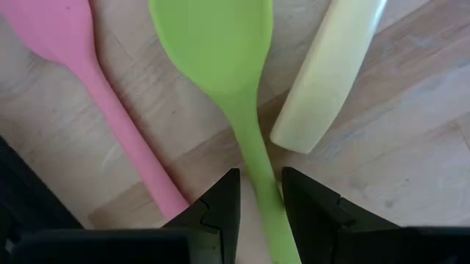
Which way do we move the cream knife handle at (331, 73) to line it up with the gripper, right or left in the photo?
A: right
B: left
Answer:
B
Is the gripper positioned right of where the light green spoon at (219, 59) is?
A: No
B: Yes
Answer:
B
To bring the pink spatula at (81, 66) into line with the stationary gripper, toward which side of the picture should it be moved?
A: left
B: right
Answer:
B
Does moving the gripper forward 1 centimetre result in the fingertips stopping short of the pink spatula at (81, 66)?
A: No
B: Yes
Answer:
B
